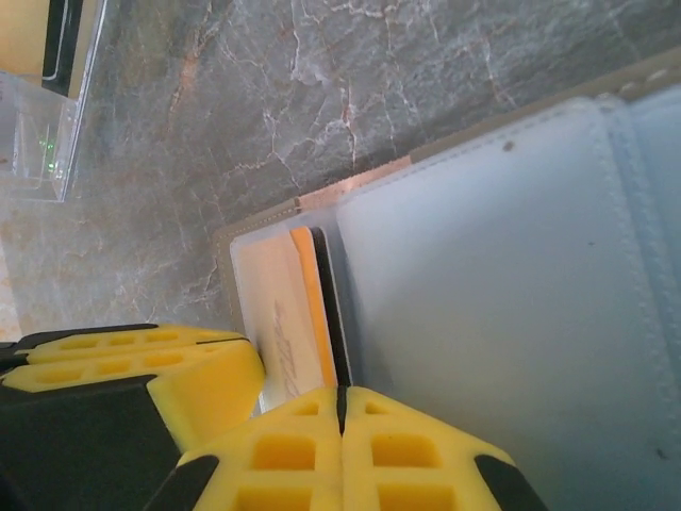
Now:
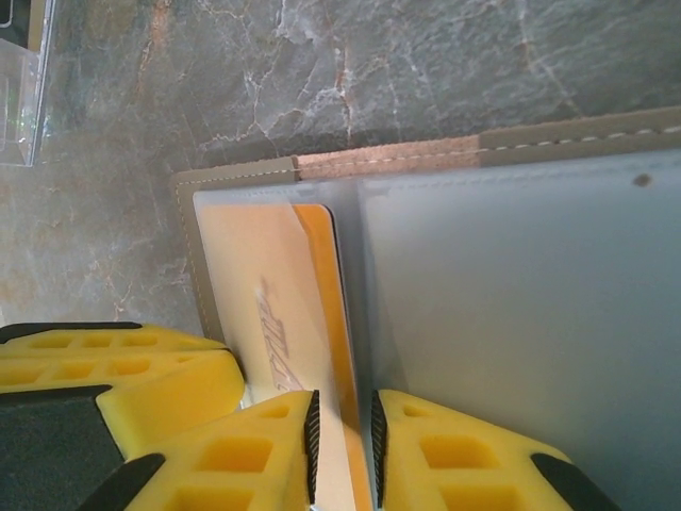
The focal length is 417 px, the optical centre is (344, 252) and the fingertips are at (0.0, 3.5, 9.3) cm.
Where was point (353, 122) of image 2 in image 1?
[357, 148]
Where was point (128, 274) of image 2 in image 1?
[153, 296]
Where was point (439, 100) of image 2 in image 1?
[427, 126]
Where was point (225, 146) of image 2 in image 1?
[246, 173]
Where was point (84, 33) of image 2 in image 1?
[120, 82]
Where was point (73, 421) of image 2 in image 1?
[129, 406]
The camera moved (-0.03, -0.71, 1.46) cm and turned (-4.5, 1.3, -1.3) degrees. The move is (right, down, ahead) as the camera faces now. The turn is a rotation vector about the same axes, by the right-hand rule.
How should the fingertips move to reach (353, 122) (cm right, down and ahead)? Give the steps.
In image 1: (357, 148)
Lens distortion: small
Corrected for the turn = (357, 148) rotated by (4.5, -1.3, 1.3) degrees = (351, 113)
Parallax in y = 113 - 122 = -9 px, too small to triangulate
Depth by eye ≈ 9.1 cm
Right of the camera = (x - centre x) × depth / focal length = (353 - 344) × 9.1 / 417 = 0.2 cm
Down from the camera = (y - centre y) × depth / focal length = (122 - 252) × 9.1 / 417 = -2.8 cm
From the fingertips = (right, down, depth) - fingertips = (0.2, -2.8, 9.1) - (0.0, 3.5, 9.3) = (0.2, -6.3, -0.2) cm
Between the fingers? no
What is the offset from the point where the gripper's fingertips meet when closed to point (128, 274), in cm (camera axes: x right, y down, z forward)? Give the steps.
In image 1: (153, 296)
Lens distortion: small
Corrected for the turn = (153, 296) rotated by (4.5, -1.3, 1.3) degrees = (142, 259)
Parallax in y = 259 - 274 = -15 px
Pixels from centre = 259 - 252 = 7 px
Depth = (focal length × move down - pixels from centre × move ahead) / parallax = (417 × (-0.71) - 7 × 1.46) / (-15) = (-296.07 - 10.22) / (-15) = -306.29 / (-15) = 20.4 cm
Right of the camera = (x - centre x) × depth / focal length = (128 - 344) × 20.4 / 417 = -10.6 cm
Down from the camera = (y - centre y) × depth / focal length = (274 - 252) × 20.4 / 417 = 1.1 cm
From the fingertips = (right, down, depth) - fingertips = (-10.6, 1.1, 20.4) - (0.0, 3.5, 9.3) = (-10.6, -2.4, 11.1) cm
Between the fingers? no
